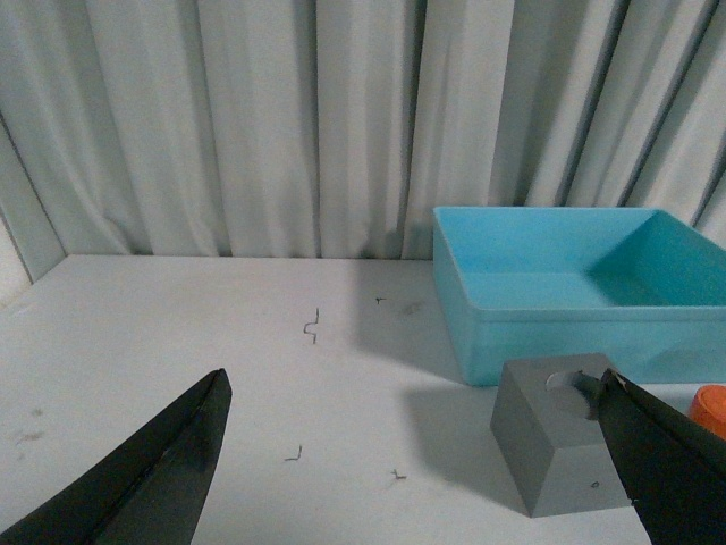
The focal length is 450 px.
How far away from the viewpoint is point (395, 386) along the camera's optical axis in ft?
1.502

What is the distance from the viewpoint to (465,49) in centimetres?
50.1

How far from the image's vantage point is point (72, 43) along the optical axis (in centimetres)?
51.2

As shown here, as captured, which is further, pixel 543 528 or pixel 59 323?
pixel 59 323

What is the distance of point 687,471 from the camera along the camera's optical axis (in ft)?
0.247

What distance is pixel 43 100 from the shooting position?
533 mm

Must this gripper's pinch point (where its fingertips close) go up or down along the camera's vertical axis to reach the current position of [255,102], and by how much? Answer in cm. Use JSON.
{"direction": "up", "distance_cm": 22.9}

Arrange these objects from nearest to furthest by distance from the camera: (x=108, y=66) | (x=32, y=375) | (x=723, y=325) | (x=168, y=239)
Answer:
(x=723, y=325) → (x=32, y=375) → (x=108, y=66) → (x=168, y=239)

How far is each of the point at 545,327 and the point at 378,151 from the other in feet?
1.009

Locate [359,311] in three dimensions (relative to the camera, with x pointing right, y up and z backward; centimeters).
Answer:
(-0.5, -4.1, -56.7)

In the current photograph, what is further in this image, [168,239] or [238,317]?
[168,239]

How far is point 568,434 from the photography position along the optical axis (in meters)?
0.308

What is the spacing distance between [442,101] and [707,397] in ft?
1.286

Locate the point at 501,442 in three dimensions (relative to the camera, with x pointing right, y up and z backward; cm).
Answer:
(12.0, -14.1, -39.0)

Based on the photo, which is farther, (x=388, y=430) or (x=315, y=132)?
(x=315, y=132)

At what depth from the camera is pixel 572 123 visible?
57.2 cm

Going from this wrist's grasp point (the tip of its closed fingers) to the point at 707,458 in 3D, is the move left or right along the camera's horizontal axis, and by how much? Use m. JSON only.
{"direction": "right", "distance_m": 0.047}

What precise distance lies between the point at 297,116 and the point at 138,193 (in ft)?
0.784

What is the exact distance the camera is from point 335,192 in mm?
611

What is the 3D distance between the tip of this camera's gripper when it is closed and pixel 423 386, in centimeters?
37.1

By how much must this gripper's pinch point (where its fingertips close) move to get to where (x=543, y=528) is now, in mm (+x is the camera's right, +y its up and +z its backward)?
(126, -164, -233)

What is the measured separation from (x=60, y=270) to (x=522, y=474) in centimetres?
64.3

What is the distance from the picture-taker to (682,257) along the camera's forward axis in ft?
1.834

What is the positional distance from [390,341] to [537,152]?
1.047 ft

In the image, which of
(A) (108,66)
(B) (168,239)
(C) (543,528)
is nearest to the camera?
(C) (543,528)

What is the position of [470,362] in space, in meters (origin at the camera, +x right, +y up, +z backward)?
(0.104, -0.081, -0.439)

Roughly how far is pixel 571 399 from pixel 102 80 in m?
0.606
